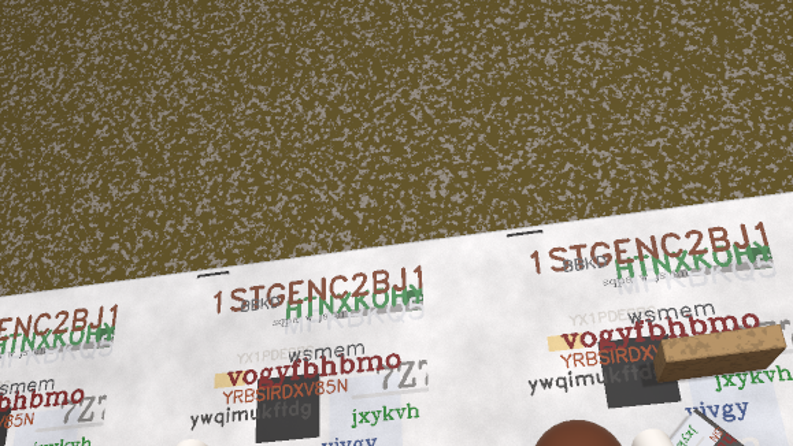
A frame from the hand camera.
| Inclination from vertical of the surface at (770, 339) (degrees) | 89 degrees |
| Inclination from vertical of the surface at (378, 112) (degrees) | 90 degrees |
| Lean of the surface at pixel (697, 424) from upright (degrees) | 90 degrees |
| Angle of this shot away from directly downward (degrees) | 29 degrees |
